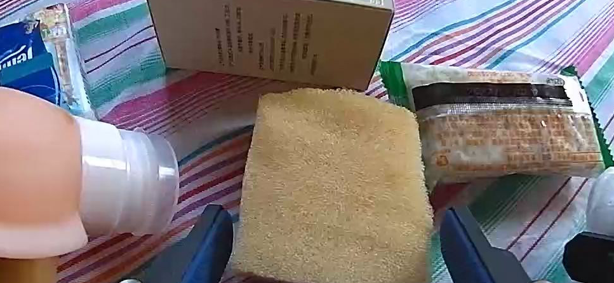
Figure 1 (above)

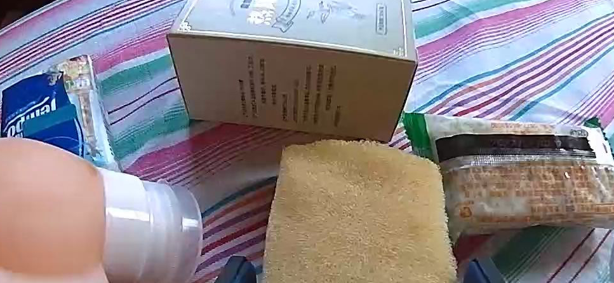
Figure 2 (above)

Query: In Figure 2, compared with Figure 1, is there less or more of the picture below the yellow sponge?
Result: less
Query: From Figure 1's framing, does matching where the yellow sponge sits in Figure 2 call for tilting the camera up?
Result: yes
